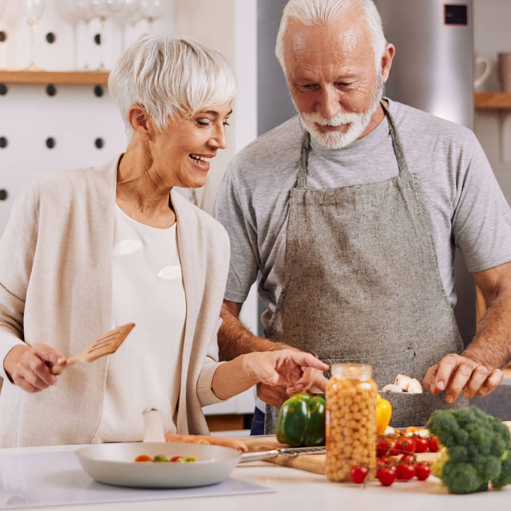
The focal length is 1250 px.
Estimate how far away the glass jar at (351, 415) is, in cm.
174.7
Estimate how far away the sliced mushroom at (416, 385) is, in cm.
214.4
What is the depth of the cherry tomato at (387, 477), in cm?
173.6
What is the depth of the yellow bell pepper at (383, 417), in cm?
209.3
